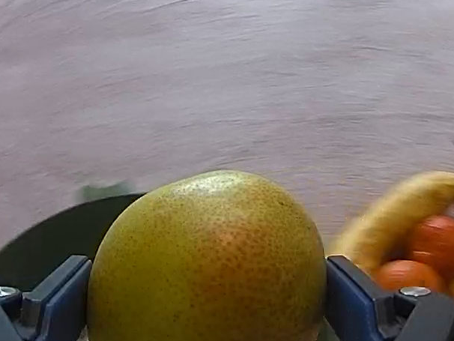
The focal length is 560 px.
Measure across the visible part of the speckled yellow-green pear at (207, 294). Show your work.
Real size ~ 5.7 cm
Endpoints: (88, 294), (324, 294)
Size in the image = 324 - 88 = 236 px
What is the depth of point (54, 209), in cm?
43.4
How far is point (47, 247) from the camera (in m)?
0.31
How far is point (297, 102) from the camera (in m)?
0.51
